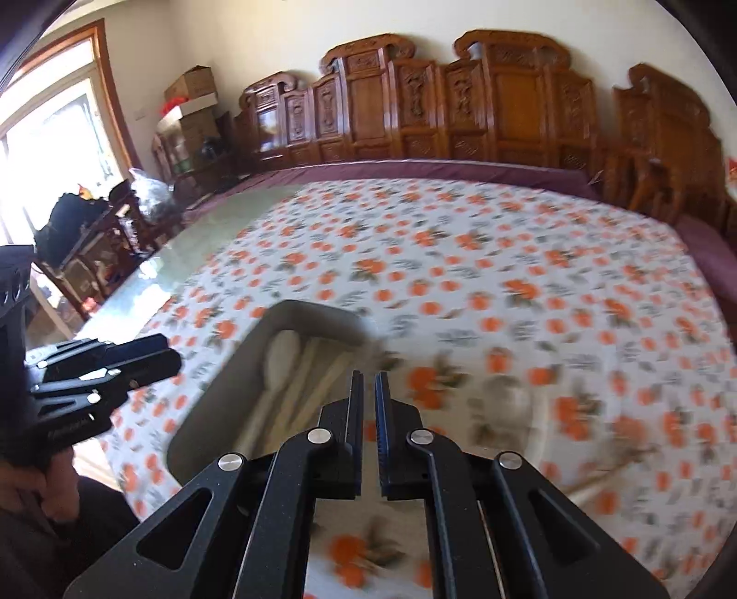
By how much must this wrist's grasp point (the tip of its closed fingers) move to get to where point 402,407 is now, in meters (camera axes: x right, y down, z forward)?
(0.012, -0.001, -0.029)

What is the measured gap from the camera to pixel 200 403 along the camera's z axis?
215 millimetres

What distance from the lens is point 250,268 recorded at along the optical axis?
466 millimetres

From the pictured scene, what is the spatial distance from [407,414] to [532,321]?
0.244 metres

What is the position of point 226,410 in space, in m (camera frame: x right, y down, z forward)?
(-0.138, 0.098, 0.243)

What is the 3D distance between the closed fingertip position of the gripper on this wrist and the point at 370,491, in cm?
11.9

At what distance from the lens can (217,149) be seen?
144.3cm

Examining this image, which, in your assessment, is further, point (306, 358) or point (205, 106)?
point (205, 106)

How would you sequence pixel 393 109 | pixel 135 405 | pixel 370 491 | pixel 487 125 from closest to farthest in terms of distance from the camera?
pixel 370 491
pixel 135 405
pixel 487 125
pixel 393 109

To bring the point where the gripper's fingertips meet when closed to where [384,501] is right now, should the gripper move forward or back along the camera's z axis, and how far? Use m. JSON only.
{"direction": "forward", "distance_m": 0.051}

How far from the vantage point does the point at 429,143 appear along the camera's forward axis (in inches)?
43.38

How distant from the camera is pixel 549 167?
2.920 ft

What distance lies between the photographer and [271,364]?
10.99 inches

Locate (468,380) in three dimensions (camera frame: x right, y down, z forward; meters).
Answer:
(0.093, 0.063, 0.242)

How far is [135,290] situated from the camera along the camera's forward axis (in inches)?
21.75

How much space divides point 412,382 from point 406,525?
0.427ft

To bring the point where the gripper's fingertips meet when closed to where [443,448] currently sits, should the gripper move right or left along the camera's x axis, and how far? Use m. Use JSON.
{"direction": "right", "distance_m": 0.021}

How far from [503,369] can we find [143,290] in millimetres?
743

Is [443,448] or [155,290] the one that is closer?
[443,448]

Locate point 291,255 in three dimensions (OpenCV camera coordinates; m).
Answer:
(-0.129, -0.094, 0.465)

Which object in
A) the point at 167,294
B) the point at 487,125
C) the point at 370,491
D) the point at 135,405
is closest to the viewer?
the point at 370,491

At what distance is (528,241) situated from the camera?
37.6cm

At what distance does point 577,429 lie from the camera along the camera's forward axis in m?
0.178

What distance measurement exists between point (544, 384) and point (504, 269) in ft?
0.571

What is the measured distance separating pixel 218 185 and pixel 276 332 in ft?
5.880

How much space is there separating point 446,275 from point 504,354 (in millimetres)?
138

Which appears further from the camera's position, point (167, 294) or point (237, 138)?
point (237, 138)
